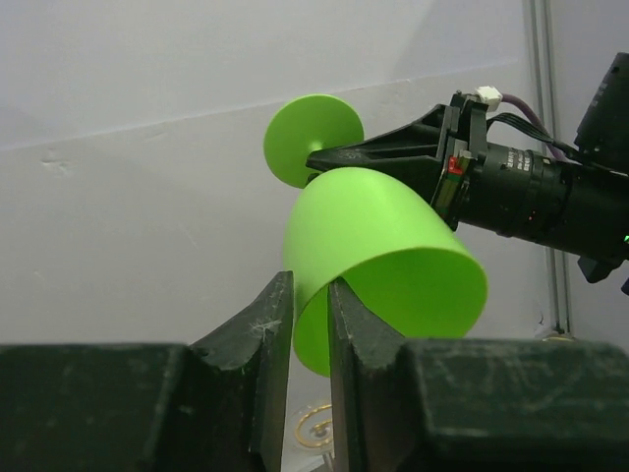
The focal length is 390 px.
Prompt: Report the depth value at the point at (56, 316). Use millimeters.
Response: 483 mm

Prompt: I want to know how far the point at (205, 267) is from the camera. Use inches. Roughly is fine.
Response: 22 in

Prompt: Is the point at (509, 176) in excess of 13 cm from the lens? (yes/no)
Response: Yes

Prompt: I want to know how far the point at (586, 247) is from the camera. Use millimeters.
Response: 239 mm

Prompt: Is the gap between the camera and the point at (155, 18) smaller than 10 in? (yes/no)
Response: No

